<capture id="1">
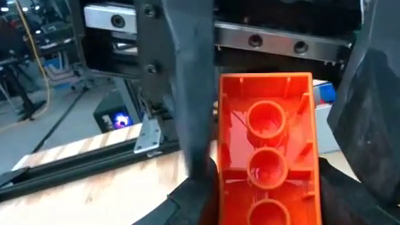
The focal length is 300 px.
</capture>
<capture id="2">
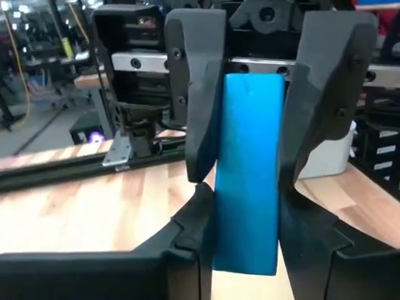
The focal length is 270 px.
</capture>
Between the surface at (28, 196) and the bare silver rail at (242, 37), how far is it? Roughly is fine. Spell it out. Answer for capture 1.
two feet
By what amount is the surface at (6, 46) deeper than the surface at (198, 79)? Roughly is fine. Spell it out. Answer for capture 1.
fourteen feet
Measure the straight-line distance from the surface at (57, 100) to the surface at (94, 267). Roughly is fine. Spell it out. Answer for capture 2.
eighteen feet
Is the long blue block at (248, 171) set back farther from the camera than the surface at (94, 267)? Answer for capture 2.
yes
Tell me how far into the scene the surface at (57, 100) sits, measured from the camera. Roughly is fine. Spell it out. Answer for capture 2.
sixteen feet
